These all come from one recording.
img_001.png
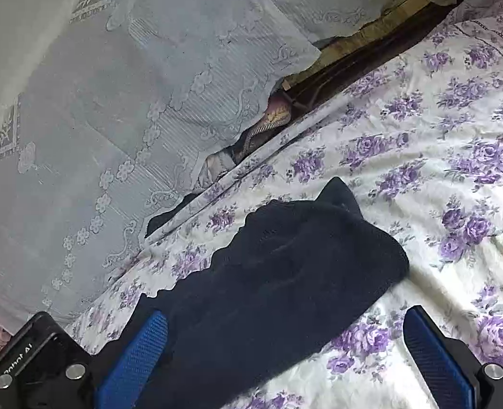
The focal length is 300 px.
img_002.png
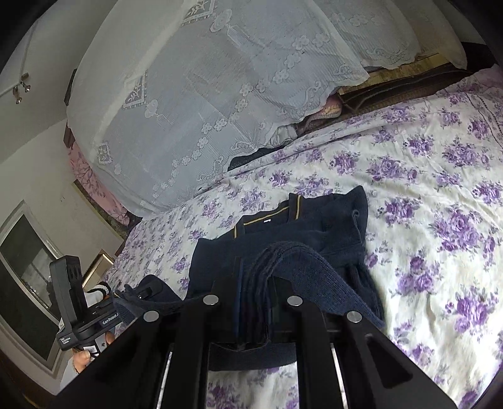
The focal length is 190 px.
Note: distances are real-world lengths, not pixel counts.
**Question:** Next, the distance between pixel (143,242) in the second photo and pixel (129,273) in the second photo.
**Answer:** 23.1 cm

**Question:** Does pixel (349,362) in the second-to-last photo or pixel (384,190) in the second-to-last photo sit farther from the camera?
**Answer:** pixel (384,190) in the second-to-last photo

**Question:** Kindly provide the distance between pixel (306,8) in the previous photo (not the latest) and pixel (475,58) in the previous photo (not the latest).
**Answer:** 34.6 cm

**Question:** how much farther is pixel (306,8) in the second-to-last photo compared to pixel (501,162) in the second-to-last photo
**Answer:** 32.9 cm

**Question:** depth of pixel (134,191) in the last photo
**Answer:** 95.6 cm

